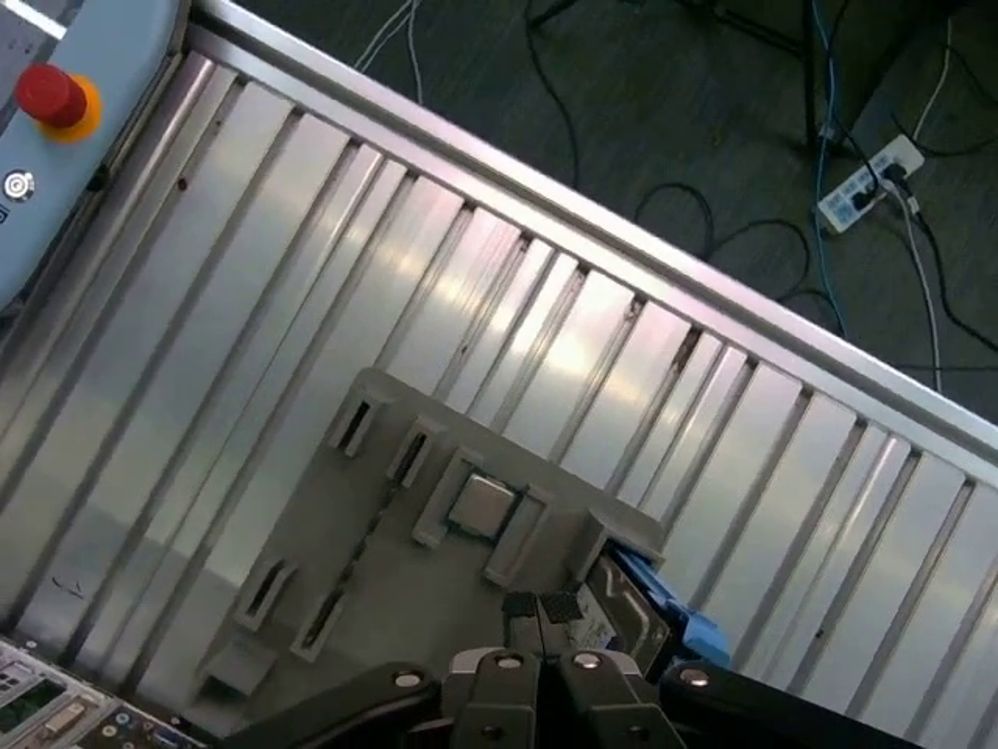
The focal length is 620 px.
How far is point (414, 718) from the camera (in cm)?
10.2
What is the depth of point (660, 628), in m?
0.229
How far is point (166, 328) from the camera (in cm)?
37.2
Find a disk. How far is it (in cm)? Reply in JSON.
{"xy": [624, 614], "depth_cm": 26.3}
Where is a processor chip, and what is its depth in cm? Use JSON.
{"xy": [481, 503], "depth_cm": 35.8}
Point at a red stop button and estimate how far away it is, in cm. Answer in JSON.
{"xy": [55, 97], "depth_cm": 31.4}
